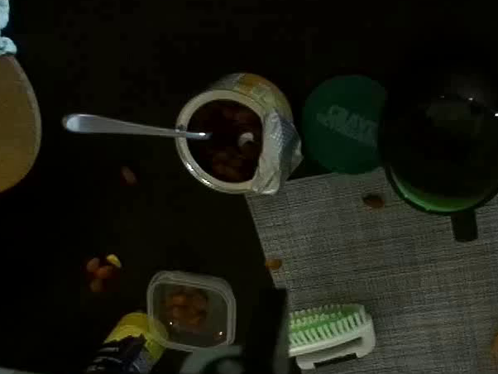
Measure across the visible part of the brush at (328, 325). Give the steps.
Physical size: about 5.9 cm
Opposite edges: (325, 305), (335, 360)
Size in pixels = sqrt((335 - 325)^2 + (360 - 305)^2) = 56 px
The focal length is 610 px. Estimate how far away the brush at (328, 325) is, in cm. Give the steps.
Depth = focal length * physical size / size in pixels = 610 * 5.9 / 56 = 64.3 cm
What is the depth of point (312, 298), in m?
0.62
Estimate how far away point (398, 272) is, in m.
0.59
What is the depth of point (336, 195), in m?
0.56
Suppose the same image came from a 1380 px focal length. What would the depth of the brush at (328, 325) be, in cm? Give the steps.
Depth = focal length * physical size / size in pixels = 1380 * 5.9 / 56 = 145.4 cm
